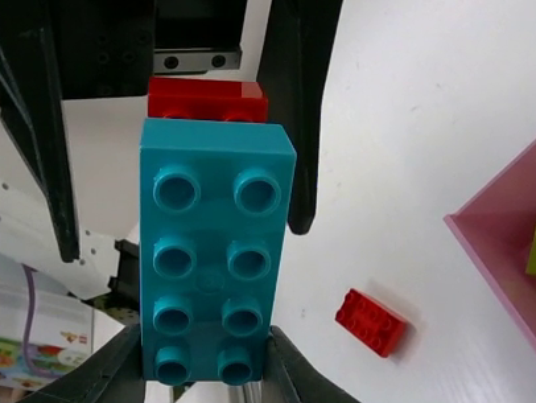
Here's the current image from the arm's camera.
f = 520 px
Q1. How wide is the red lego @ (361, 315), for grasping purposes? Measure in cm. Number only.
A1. 3

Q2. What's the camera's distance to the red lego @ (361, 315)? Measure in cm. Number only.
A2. 42

